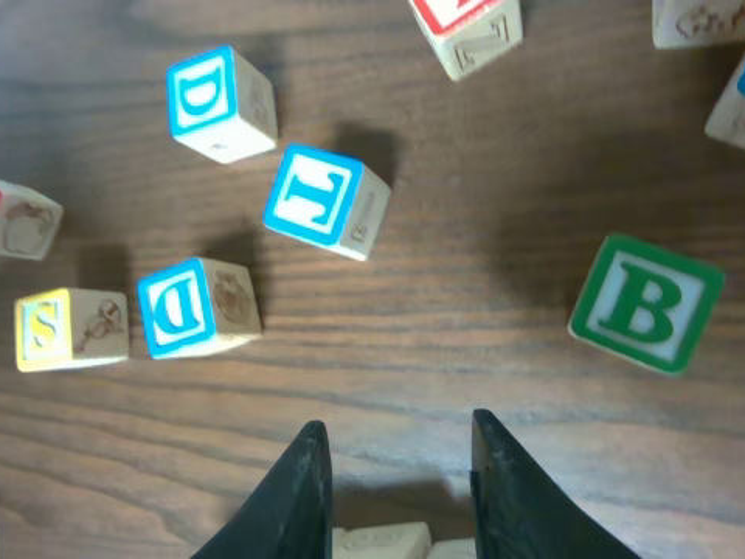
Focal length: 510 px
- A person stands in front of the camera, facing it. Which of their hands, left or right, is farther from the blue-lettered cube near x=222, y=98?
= left
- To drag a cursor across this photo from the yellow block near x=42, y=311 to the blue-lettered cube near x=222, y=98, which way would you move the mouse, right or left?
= right
